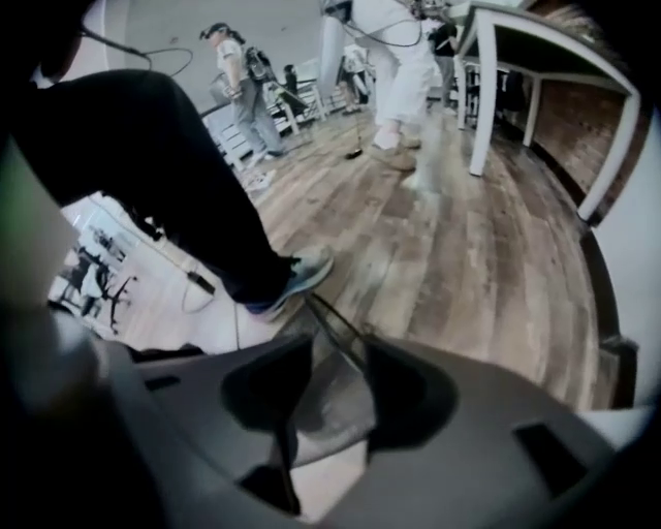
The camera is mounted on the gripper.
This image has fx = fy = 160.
Please compare the point at (x=256, y=184) and the point at (x=459, y=197) and say which is nearer to the camera.
Answer: the point at (x=459, y=197)
Of the point at (x=404, y=290) and the point at (x=429, y=327), which sits deeper in the scene?
Answer: the point at (x=404, y=290)
is the camera less than 200 centimetres away from the point at (x=318, y=182)
True or false?
Answer: true
Please give distance of the point at (x=459, y=197) from the point at (x=429, y=327). (in cm)
Answer: 51.8 centimetres
Say the depth of the point at (x=340, y=223). (in cm)
Answer: 55.7 centimetres
Depth estimate for the point at (x=381, y=252), please. (in cm)
Answer: 44.3 centimetres
Calculate the distance from the point at (x=381, y=252) to the point at (x=404, y=290). (in cm)
Answer: 13.2 centimetres
